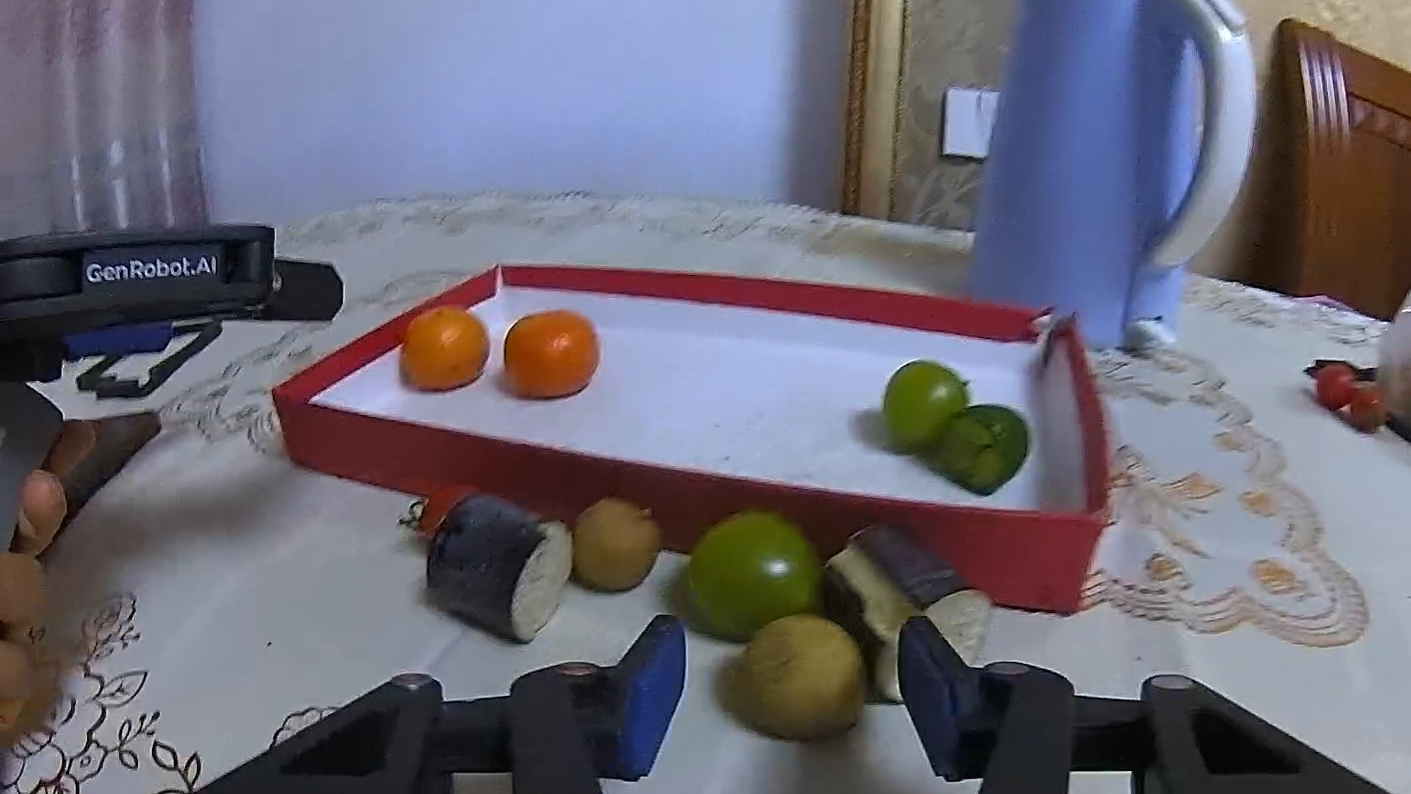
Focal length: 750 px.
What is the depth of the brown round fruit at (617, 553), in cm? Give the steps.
Physical size ≈ 2.7 cm
Endpoints: (617, 498), (617, 591)
Size in the image = 591 - 498 = 93 px
Depth = focal length × physical size / size in the image = 750 × 2.7 / 93 = 21.8 cm
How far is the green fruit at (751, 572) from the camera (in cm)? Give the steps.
Physical size ≈ 3.5 cm
Endpoints: (691, 599), (810, 546)
Size in the image = √((810 - 691)² + (599 - 546)²) = 130 px
Depth = focal length × physical size / size in the image = 750 × 3.5 / 130 = 20.2 cm
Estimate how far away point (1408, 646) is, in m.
0.19
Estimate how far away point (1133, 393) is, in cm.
36.6
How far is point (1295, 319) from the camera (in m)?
0.54
